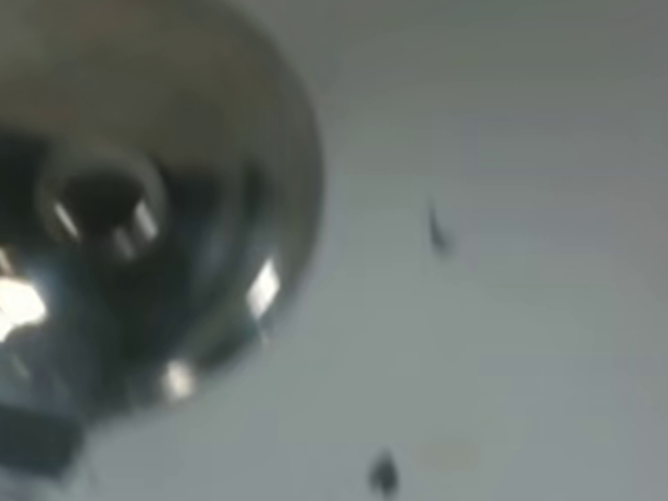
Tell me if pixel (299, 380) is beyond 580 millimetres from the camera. no
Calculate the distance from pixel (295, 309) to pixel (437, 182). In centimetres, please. About 4.4 centimetres, straight-line.
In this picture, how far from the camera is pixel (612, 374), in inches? The camera is 12.0 inches from pixel (612, 374).
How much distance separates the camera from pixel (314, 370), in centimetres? Maybe 28.8 centimetres.
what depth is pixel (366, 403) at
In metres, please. The depth is 0.291 metres.
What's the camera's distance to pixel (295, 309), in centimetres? It's roughly 28.8 centimetres from the lens.
